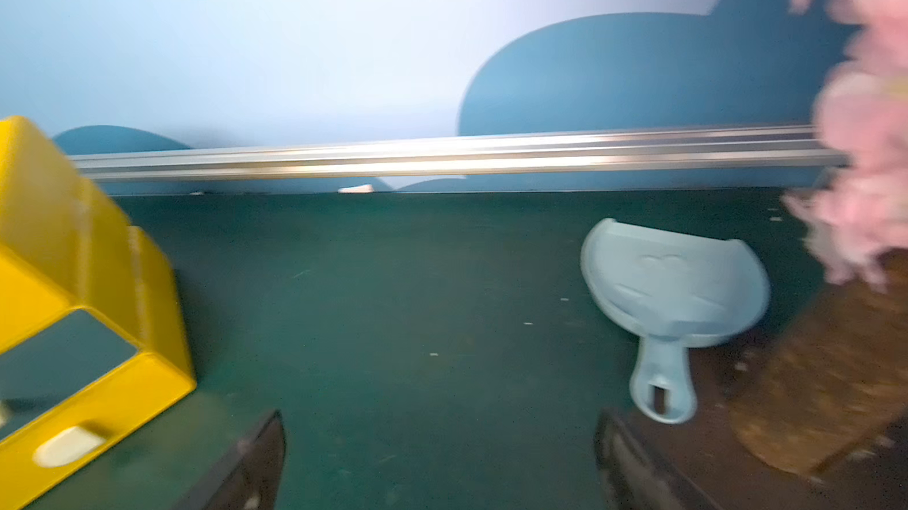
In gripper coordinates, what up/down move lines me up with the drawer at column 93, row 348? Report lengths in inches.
down by 5.3

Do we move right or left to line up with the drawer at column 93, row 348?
left

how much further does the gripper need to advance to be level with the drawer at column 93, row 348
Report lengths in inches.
6.8

